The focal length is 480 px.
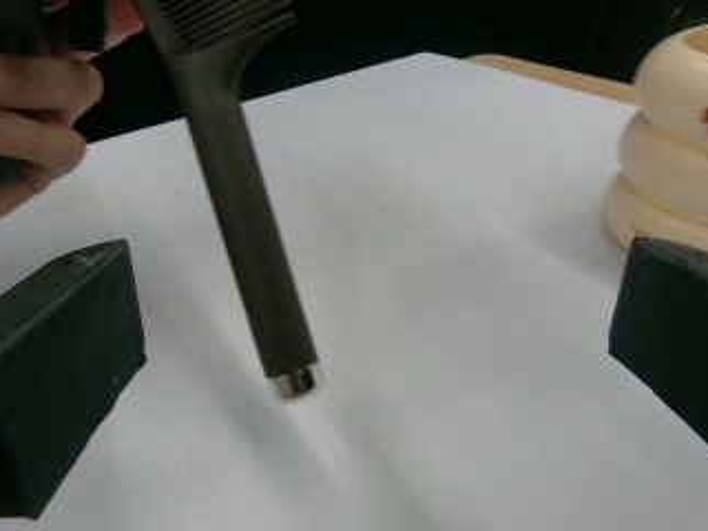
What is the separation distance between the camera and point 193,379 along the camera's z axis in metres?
0.211

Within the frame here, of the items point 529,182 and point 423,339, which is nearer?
point 423,339

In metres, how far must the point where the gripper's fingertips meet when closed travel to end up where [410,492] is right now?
0.089

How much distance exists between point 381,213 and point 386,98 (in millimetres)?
215

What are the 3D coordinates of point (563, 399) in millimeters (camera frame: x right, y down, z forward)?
(81, 52, 189)

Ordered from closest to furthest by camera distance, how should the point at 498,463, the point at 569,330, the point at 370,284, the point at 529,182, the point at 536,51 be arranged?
the point at 498,463
the point at 569,330
the point at 370,284
the point at 529,182
the point at 536,51

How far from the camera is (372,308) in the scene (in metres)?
0.238

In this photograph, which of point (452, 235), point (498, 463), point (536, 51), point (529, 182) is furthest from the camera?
point (536, 51)

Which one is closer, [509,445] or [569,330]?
[509,445]

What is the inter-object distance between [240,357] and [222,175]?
10.4cm

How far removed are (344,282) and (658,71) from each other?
173 millimetres

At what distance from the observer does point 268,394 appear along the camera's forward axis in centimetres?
20.1

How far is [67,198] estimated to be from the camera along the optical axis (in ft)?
1.172

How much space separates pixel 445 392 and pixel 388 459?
3.8 cm

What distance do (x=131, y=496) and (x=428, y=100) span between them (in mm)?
405

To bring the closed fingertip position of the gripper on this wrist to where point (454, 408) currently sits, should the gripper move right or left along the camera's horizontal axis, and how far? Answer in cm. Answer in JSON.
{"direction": "right", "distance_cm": 3.3}

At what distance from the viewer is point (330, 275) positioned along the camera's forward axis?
26.0 cm

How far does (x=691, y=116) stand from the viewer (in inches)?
7.70

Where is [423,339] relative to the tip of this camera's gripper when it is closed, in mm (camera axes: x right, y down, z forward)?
(25, 27, 107)

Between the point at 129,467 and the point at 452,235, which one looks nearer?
the point at 129,467

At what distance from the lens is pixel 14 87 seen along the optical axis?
0.566 feet

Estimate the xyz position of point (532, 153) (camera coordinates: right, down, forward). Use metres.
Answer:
(0.131, -0.082, 0.357)

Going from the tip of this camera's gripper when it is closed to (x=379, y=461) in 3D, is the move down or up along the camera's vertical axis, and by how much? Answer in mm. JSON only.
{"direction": "down", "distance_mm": 65}

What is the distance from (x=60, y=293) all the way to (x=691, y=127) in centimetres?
22.9

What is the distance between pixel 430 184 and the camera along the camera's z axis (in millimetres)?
331

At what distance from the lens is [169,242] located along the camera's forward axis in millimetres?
298

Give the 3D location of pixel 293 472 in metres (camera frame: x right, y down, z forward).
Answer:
(-0.022, 0.075, 0.173)
